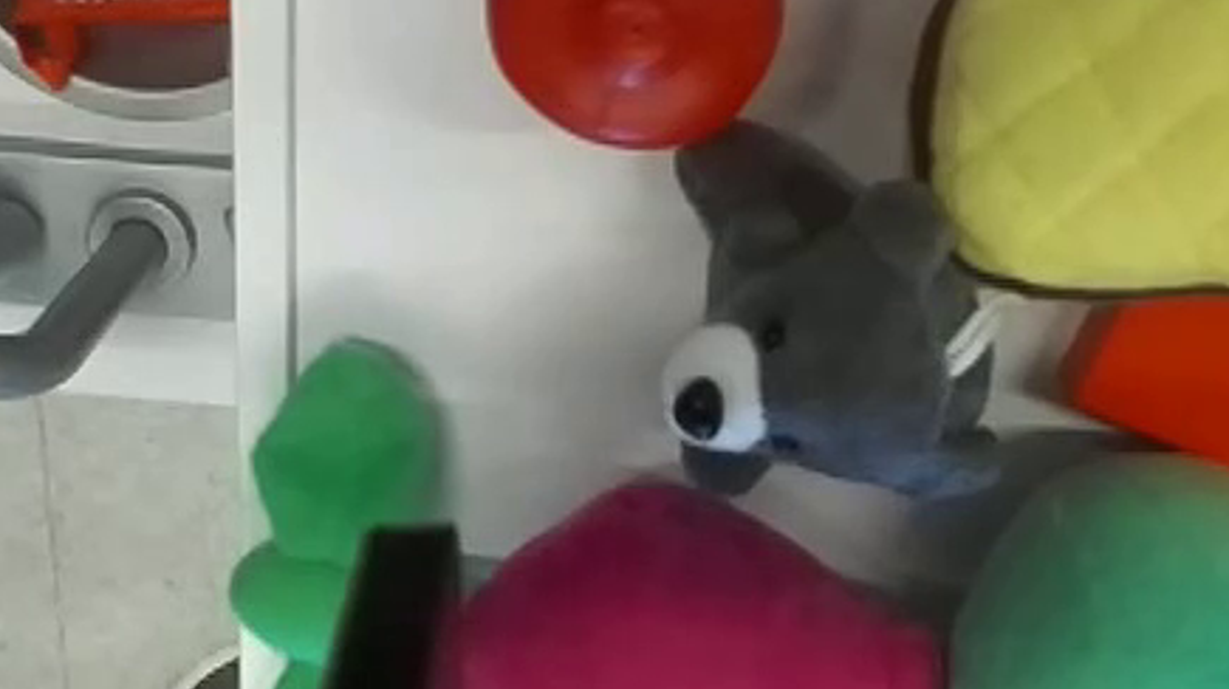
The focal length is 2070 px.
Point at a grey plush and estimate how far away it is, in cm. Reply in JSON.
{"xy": [843, 295], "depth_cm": 27.8}
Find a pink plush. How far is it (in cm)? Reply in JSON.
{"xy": [693, 676], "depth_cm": 31.0}
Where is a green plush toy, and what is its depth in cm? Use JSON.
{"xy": [1182, 639], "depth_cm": 28.6}
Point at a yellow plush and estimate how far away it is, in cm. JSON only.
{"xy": [1219, 117], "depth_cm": 26.5}
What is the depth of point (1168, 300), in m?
0.310
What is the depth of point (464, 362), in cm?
33.9
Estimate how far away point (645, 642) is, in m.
0.310
